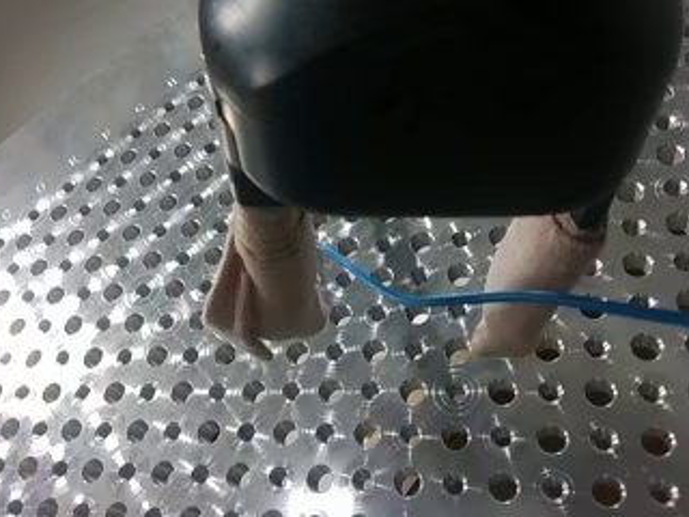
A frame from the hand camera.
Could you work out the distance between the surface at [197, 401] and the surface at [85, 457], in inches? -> 1.8 in or so.
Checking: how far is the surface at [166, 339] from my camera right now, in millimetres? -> The camera is 250 mm from the surface at [166, 339].
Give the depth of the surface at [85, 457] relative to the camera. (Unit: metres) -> Maybe 0.236 m.
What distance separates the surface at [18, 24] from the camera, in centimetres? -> 179.0 cm, roughly.
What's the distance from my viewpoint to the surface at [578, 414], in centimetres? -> 18.8 cm.
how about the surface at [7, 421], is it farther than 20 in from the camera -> No.
